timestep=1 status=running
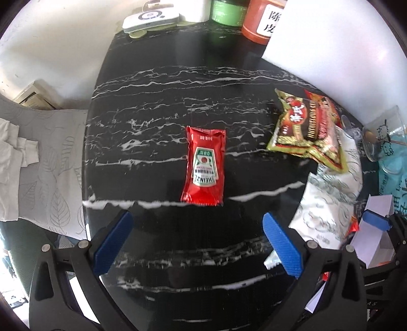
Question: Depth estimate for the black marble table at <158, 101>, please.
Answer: 14.7 centimeters

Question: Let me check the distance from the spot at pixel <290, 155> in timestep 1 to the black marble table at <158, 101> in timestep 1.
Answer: 15.1 centimeters

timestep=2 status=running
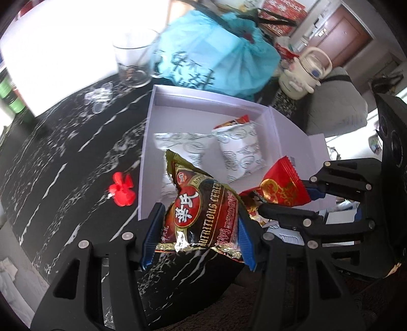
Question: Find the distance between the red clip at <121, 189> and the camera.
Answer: 21.6 centimeters

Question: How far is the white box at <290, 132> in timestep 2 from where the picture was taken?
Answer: 30.0 centimeters

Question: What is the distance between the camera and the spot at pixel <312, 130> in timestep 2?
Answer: 40.5 centimeters

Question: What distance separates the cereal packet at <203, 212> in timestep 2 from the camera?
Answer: 9.7 centimeters

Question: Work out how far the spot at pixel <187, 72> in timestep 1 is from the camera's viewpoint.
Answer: 15.9 centimeters

